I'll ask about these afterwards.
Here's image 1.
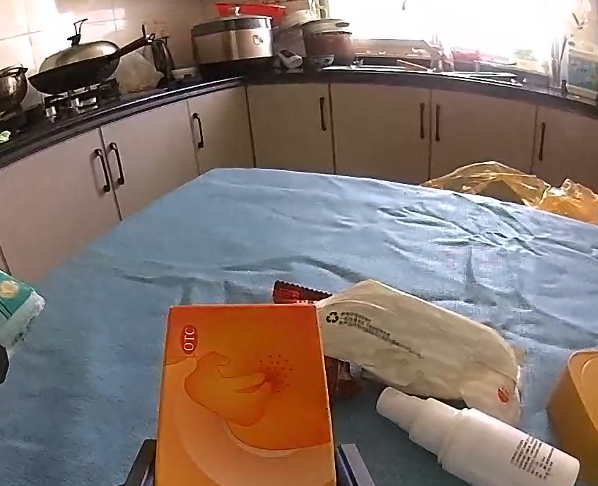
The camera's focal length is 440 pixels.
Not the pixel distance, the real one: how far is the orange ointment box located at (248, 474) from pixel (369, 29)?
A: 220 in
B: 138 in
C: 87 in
C

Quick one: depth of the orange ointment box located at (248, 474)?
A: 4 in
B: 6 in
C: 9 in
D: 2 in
A

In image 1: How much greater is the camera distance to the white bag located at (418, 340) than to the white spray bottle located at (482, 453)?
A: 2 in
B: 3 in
A

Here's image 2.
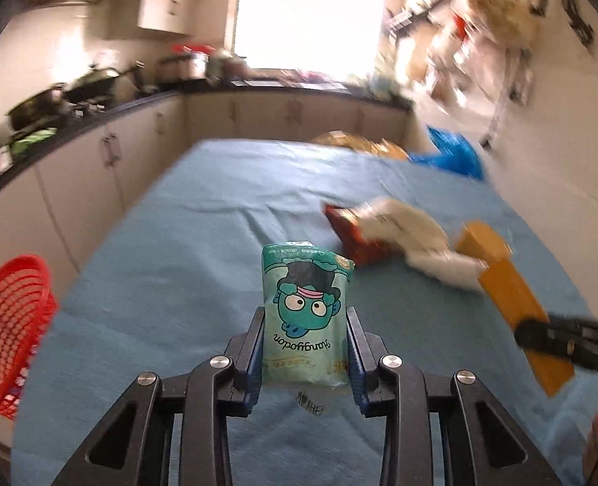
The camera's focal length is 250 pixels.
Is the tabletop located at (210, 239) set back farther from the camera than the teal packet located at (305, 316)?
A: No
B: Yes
B

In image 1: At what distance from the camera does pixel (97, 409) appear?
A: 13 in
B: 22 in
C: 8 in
C

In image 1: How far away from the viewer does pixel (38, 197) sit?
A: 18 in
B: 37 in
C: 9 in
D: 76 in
B

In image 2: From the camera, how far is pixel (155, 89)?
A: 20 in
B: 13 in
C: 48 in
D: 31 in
C

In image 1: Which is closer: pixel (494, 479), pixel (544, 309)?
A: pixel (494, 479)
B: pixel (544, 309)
A

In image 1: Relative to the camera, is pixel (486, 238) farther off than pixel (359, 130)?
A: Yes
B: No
B

